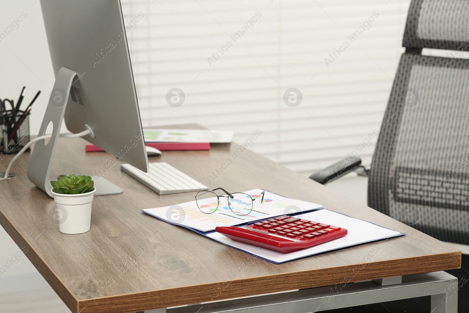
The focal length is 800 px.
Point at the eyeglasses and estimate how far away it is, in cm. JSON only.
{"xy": [232, 199], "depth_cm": 135.3}
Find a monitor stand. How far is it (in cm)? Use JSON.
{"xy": [49, 147], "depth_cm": 136.3}
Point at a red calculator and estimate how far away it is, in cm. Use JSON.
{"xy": [283, 233], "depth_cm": 114.7}
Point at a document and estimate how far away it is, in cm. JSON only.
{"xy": [226, 214], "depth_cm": 127.1}
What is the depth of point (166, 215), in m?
1.272
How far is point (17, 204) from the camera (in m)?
1.319
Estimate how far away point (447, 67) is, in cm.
161.0
